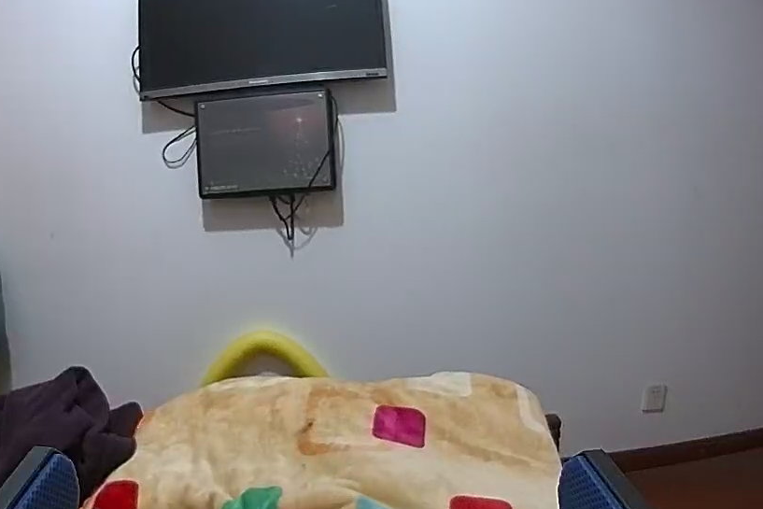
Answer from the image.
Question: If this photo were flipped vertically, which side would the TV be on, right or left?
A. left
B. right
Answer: A.

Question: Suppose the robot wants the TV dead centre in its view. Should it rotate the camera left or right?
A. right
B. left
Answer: B.

